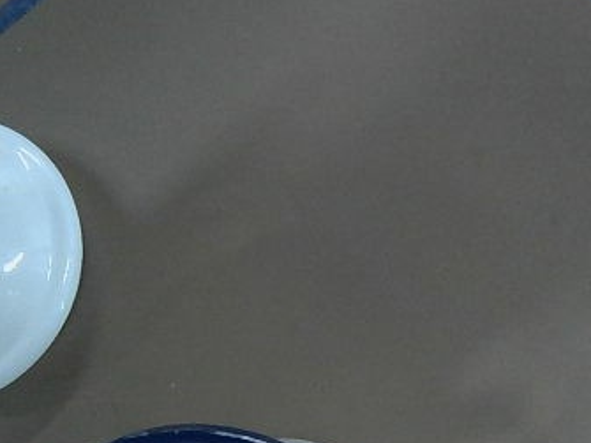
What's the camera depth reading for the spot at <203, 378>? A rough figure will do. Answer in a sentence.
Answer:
Measured from the camera, the spot at <203, 378> is 289 millimeters away.
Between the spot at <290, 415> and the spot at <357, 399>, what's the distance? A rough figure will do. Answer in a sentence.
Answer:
The direct distance between the spot at <290, 415> and the spot at <357, 399> works out to 24 millimeters.
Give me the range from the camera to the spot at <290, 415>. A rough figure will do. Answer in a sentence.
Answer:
The spot at <290, 415> sits 279 millimeters from the camera.
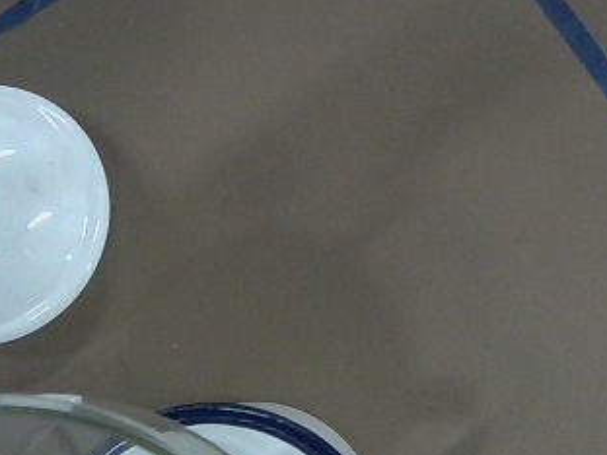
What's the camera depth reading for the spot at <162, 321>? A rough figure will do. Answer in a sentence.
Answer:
Measured from the camera, the spot at <162, 321> is 373 millimeters away.
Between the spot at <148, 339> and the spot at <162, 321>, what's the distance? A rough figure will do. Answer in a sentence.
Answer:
The direct distance between the spot at <148, 339> and the spot at <162, 321> works out to 9 millimeters.
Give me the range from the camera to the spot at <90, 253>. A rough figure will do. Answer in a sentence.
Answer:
The spot at <90, 253> sits 365 millimeters from the camera.
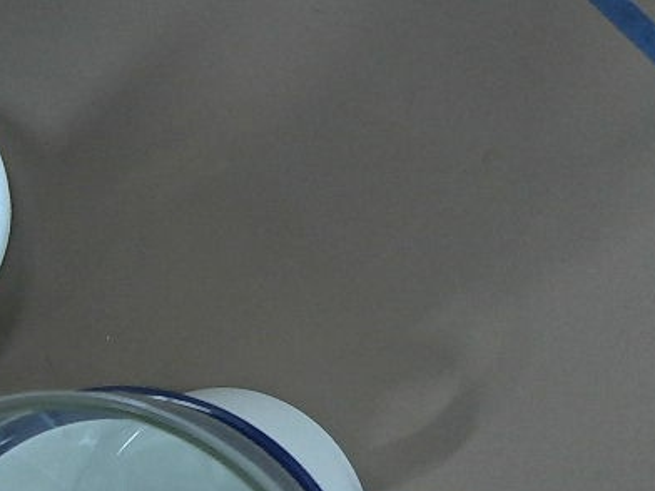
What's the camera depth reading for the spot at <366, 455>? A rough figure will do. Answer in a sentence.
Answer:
Measured from the camera, the spot at <366, 455> is 254 millimeters away.
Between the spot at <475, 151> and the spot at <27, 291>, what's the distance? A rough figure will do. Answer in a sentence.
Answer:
The direct distance between the spot at <475, 151> and the spot at <27, 291> works out to 165 millimeters.
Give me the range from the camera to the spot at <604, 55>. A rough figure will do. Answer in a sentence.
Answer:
The spot at <604, 55> sits 261 millimeters from the camera.
